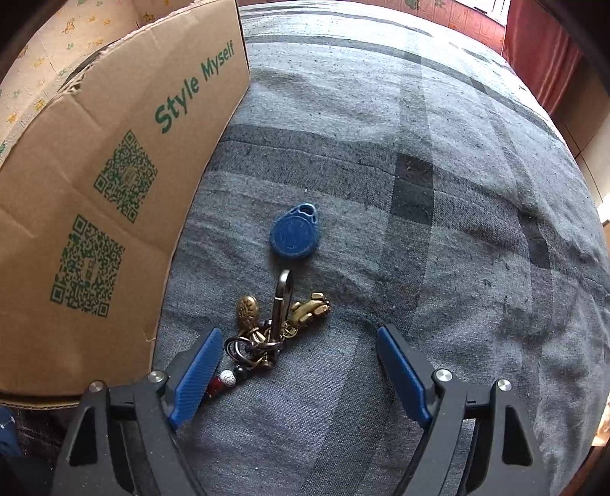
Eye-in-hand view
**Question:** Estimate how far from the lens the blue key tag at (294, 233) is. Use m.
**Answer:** Roughly 0.123 metres

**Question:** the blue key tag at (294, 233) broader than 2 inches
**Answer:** No

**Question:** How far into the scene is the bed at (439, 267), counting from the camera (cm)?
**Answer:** Roughly 11.3 centimetres

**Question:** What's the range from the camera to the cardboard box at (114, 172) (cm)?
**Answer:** Roughly 6.9 centimetres

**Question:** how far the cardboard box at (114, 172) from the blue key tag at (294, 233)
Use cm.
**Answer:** Roughly 9.5 centimetres

